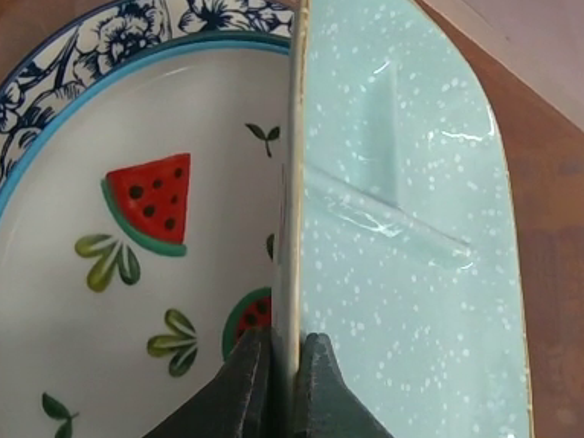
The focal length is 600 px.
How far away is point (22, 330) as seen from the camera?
0.551ft

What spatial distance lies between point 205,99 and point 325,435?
15.6cm

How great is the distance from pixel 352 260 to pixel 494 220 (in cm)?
7.6

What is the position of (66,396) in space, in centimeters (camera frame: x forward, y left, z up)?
(17.4, 6.6, -5.2)

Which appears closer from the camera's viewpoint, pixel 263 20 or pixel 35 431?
pixel 35 431

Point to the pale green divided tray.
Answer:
(404, 229)

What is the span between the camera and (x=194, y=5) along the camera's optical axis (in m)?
0.233

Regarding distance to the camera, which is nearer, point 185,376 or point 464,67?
point 185,376

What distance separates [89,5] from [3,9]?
0.031m

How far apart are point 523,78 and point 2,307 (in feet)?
1.127

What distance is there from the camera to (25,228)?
171 mm

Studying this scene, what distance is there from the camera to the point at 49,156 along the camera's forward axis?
0.177 m

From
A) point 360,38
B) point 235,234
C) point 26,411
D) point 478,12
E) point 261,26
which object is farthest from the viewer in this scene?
point 478,12

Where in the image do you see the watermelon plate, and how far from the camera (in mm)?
[84,321], 181 mm

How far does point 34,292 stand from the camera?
0.172 meters

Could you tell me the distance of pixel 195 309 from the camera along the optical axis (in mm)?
204

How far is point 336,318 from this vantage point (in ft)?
0.575

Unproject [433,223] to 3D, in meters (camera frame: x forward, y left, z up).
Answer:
(0.214, -0.052, -0.002)

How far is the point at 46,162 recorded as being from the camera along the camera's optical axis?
176 mm
